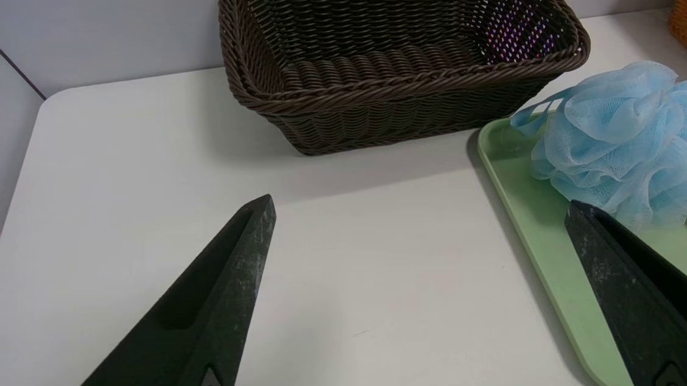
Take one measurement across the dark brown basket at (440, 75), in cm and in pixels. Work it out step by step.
Actual span ≈ 26.0 cm
Edge pixels: (228, 77), (556, 77)
Apparent span = 556 - 228 = 328 px
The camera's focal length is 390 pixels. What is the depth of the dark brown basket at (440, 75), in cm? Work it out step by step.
Distance = focal length × actual span / apparent span = 390 × 26.0 / 328 = 30.9 cm
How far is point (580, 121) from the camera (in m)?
0.290
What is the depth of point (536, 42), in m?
0.373
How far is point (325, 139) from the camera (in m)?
0.355
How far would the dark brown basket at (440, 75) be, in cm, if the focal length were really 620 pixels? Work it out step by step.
Distance = focal length × actual span / apparent span = 620 × 26.0 / 328 = 49.1 cm
